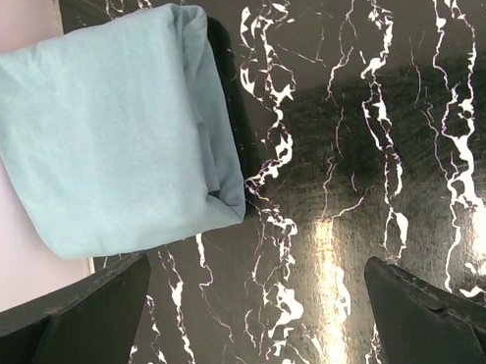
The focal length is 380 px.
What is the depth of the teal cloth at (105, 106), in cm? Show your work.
Physical span ~ 21.1 cm
Opposite edges: (83, 28), (145, 248)
Apparent span = sqrt((145 - 83)**2 + (248 - 28)**2) = 229 px
Distance = focal length * physical span / apparent span = 380 * 21.1 / 229 = 35.0 cm
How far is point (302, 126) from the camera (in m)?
0.349
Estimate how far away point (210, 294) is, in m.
0.404
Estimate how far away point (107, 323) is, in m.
0.112
